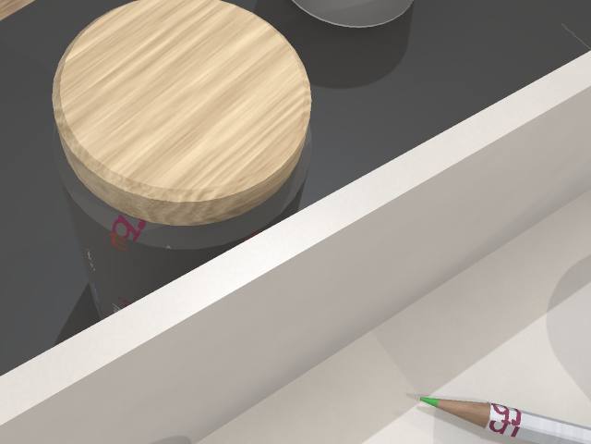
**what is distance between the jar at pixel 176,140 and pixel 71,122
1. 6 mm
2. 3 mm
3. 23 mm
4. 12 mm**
3

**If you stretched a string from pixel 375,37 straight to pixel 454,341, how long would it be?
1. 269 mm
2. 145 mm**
2

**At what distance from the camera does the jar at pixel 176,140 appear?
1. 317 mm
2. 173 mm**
2

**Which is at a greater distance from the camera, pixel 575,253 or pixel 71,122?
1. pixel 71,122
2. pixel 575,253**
2

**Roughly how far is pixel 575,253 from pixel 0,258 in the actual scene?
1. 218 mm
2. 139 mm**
1

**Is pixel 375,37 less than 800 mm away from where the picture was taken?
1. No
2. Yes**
2

